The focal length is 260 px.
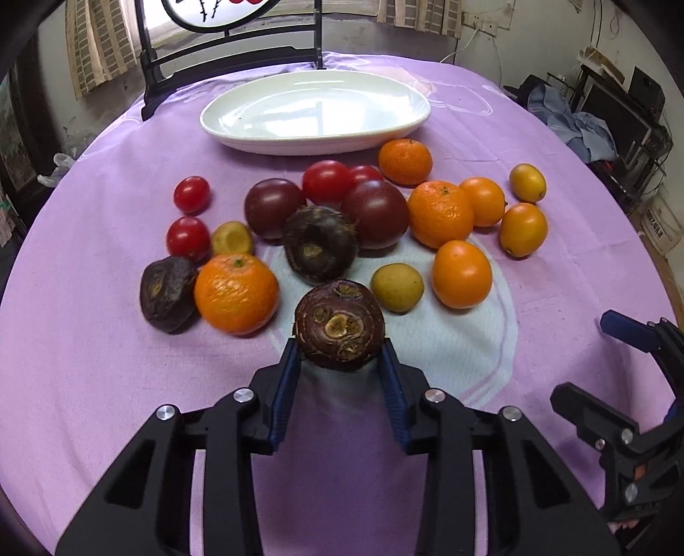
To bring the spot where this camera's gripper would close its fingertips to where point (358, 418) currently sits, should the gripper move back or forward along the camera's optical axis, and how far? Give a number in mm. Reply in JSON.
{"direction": "back", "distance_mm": 20}

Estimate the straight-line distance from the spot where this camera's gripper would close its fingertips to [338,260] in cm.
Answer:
4.5

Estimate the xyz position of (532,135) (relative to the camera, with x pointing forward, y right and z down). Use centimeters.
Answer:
(29.3, 31.8, -23.9)

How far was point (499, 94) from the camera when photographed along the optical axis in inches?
14.83

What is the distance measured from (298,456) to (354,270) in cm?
10.6

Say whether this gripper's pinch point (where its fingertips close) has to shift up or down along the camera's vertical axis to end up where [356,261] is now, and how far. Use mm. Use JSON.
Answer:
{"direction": "up", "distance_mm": 46}

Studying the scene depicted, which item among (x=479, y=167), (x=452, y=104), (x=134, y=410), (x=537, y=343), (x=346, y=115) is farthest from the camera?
(x=452, y=104)

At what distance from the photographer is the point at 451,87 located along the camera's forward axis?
356 mm

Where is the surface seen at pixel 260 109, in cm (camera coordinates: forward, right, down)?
(27.0, -9.8, -21.6)

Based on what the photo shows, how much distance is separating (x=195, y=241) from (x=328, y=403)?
4.66 inches

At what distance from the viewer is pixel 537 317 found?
0.138 m

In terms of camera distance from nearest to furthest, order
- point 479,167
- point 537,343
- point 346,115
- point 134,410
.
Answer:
point 134,410, point 537,343, point 479,167, point 346,115

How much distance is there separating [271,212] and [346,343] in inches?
3.38

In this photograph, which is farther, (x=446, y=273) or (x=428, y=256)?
(x=428, y=256)

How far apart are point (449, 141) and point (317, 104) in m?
0.166

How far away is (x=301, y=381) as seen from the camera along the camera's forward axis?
11.9cm

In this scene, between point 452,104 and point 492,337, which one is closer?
point 492,337

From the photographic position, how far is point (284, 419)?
0.255 ft

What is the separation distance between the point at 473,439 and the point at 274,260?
13.8 cm

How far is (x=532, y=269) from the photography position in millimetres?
158

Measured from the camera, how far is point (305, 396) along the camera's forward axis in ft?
0.378

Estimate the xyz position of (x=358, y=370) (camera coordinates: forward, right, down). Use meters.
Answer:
(0.112, 0.009, 0.039)

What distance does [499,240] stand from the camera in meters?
0.171

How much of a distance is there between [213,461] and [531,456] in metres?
0.086

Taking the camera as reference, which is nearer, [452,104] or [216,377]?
[216,377]

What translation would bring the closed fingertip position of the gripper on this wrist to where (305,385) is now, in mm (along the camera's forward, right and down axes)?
(-13, -15, 15)

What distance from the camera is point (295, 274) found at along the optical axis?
0.498 feet
